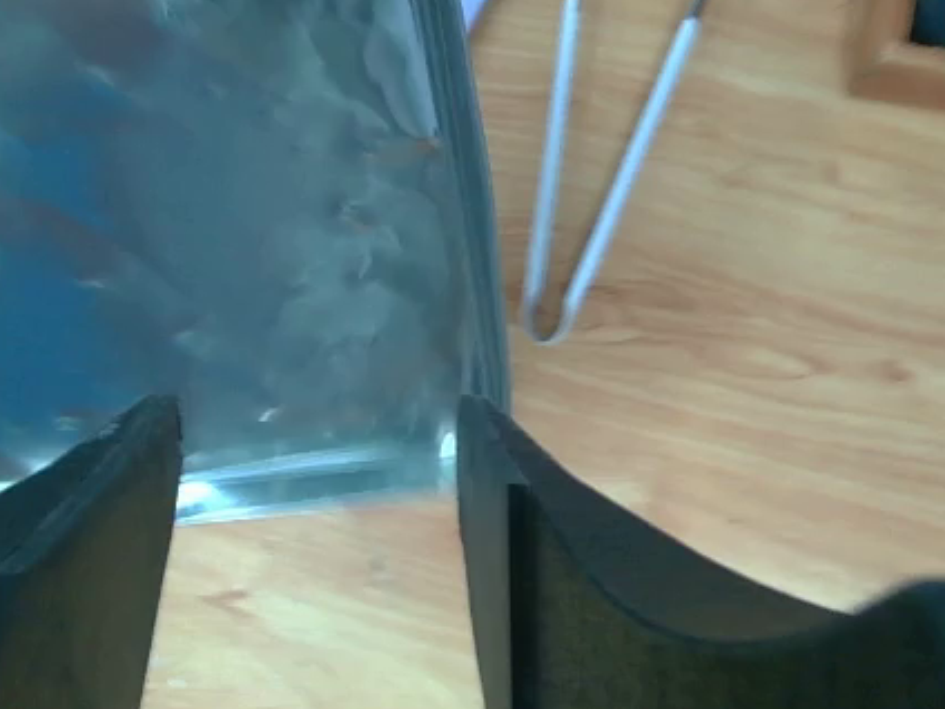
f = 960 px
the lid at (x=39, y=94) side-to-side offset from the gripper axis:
Left 5.2 cm
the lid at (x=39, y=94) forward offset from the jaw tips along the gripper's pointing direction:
5.8 cm
